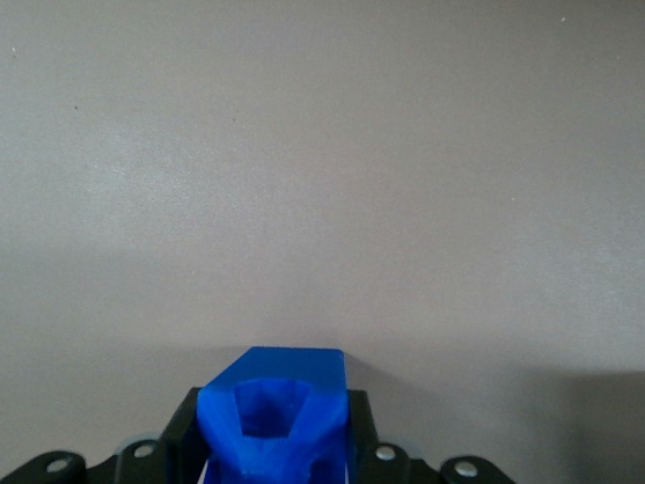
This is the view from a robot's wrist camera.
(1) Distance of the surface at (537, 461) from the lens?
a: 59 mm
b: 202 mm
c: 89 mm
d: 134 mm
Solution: b
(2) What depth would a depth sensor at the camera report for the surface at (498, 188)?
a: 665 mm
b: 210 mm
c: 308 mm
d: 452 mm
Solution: b
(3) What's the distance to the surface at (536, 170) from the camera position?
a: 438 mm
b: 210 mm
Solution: b
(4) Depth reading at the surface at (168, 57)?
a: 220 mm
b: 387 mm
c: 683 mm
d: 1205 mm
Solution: a
